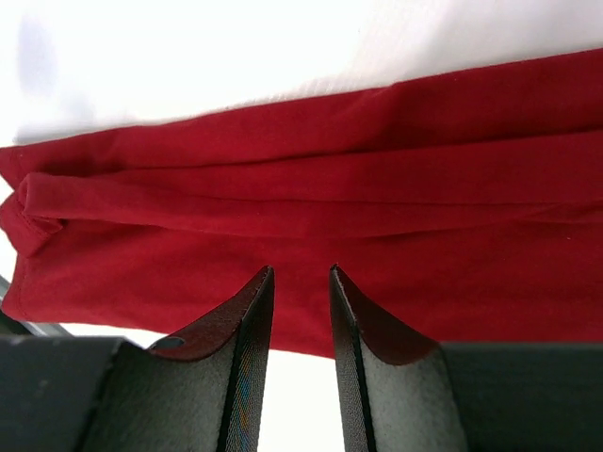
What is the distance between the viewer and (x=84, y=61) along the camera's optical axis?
23.9 centimetres

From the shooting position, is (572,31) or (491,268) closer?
(572,31)

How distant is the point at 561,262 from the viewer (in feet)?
0.537

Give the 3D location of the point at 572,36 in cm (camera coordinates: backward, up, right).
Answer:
(-14.4, 7.4, 10.7)

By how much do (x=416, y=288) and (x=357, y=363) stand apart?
5.26 inches

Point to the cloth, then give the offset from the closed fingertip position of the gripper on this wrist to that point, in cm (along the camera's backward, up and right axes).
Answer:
(376, 187), offset (-3.2, 3.5, 3.8)

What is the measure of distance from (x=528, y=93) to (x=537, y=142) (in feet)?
0.067

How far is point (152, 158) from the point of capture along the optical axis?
22.9cm

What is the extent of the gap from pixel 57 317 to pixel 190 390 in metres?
0.284

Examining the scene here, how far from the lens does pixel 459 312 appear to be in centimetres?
18.6

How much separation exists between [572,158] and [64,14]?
29.6 cm

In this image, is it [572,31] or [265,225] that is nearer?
[572,31]

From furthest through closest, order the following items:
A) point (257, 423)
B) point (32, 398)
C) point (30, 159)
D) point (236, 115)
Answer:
point (30, 159) > point (236, 115) > point (257, 423) > point (32, 398)

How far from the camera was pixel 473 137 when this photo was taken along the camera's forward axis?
162 mm

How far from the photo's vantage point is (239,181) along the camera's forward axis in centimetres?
20.7

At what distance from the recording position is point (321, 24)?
0.179 m

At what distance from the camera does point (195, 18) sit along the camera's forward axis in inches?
8.00

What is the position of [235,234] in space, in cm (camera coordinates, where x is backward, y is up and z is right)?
(-22.6, -0.6, -4.1)
